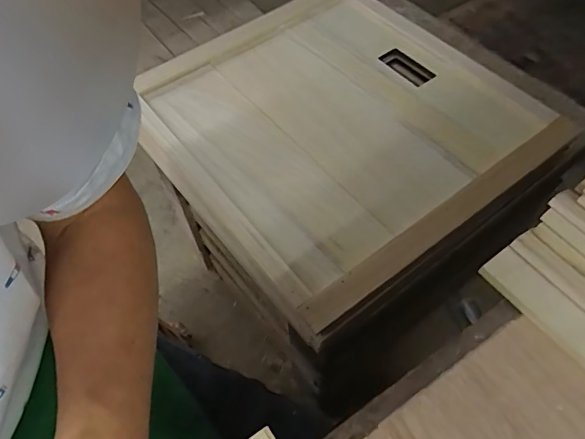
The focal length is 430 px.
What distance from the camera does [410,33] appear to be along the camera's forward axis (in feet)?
2.316

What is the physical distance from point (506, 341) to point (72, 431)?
250mm

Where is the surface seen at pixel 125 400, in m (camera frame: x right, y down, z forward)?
(-0.089, 0.096, 0.220)

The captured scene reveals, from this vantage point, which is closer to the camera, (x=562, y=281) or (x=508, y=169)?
(x=562, y=281)

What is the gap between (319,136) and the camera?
24.48 inches

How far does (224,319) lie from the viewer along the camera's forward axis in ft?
3.393

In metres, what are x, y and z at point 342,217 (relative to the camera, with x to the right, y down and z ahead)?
(0.061, -0.002, 0.532)

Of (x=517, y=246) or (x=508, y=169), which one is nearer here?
(x=517, y=246)

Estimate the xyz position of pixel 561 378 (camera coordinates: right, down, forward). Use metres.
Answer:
(0.158, 0.094, 0.252)

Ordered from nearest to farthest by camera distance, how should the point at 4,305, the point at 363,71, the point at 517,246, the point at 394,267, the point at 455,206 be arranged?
the point at 4,305
the point at 517,246
the point at 394,267
the point at 455,206
the point at 363,71

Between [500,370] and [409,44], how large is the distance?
1.905 feet

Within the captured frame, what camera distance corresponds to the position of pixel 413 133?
61.7 cm

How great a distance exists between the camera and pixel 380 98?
65.3 centimetres

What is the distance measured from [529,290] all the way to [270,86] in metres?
0.518

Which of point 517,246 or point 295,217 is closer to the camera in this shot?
point 517,246

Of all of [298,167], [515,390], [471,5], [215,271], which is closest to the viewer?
[515,390]

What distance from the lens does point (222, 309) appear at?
103.5 centimetres

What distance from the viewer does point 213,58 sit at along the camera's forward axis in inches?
28.43

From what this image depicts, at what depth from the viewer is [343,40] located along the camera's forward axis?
741 millimetres

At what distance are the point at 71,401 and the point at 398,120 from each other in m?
0.545

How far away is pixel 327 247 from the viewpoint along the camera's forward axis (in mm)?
509

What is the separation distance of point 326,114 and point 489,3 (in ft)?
3.530

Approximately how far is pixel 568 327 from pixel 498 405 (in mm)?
67
